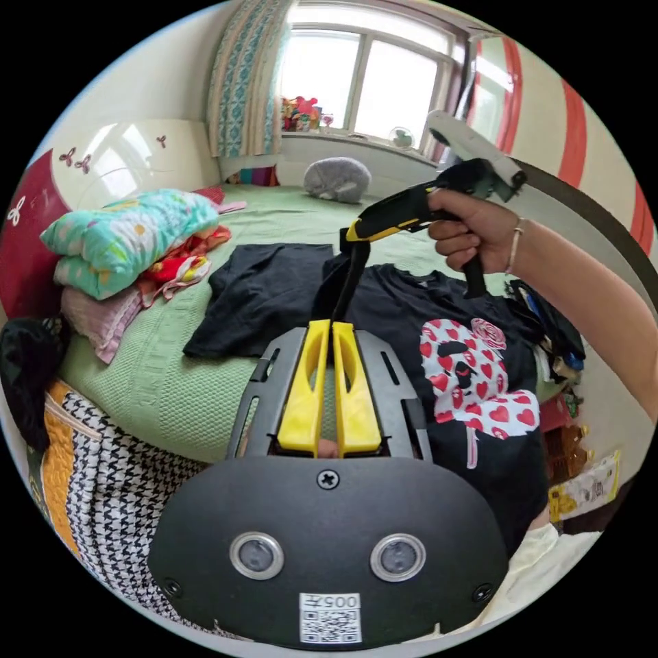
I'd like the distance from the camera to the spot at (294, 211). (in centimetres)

84.6 cm

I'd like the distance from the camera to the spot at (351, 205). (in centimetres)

111.5 cm

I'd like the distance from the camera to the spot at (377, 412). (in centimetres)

7.3 cm

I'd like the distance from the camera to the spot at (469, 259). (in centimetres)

17.1 cm

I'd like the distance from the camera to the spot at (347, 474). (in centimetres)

4.8 cm

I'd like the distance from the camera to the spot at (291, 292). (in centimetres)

40.1 cm

